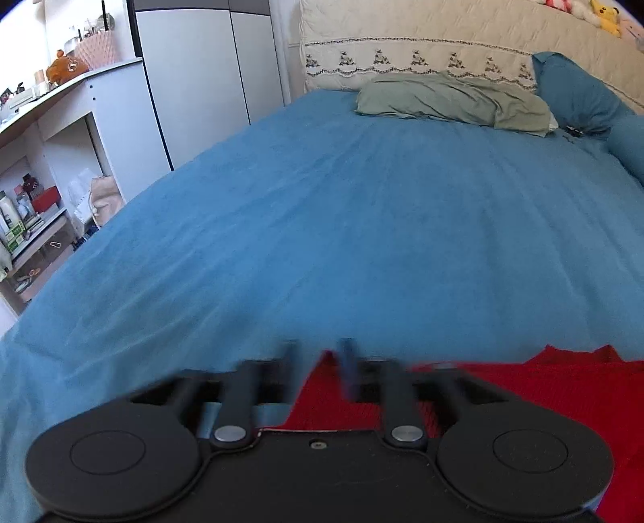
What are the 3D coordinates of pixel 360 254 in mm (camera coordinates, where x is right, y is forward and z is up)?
(40, 295, 25)

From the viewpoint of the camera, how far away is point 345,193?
1.303 ft

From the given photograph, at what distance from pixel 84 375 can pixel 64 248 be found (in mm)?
763

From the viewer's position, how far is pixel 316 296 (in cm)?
25.8

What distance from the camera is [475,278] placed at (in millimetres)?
256

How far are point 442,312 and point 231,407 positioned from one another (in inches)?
7.93

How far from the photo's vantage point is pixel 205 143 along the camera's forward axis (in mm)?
867

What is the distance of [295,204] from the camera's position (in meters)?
0.384

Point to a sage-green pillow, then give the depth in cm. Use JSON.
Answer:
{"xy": [450, 100], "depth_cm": 70.0}

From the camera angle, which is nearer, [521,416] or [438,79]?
[521,416]

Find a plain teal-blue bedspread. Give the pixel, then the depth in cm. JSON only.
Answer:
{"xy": [342, 225], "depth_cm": 33.9}

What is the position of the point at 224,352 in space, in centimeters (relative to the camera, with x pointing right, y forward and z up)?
(-7.5, 22.0, -5.7)

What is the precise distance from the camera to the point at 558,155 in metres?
0.507

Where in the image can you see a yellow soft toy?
(606,15)

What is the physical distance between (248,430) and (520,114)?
97.0 centimetres

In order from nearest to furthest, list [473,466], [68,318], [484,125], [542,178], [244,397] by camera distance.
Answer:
[473,466] < [244,397] < [68,318] < [542,178] < [484,125]

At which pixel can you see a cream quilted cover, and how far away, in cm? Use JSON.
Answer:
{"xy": [423, 40], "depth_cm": 86.5}

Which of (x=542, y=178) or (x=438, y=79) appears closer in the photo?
(x=542, y=178)

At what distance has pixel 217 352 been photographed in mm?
220

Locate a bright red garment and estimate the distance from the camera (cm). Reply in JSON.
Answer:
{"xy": [523, 386], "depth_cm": 15.0}

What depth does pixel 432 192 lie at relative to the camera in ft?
1.264

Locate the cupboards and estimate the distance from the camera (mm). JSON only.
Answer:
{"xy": [193, 81], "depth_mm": 743}

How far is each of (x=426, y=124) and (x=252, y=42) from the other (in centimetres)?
91.6
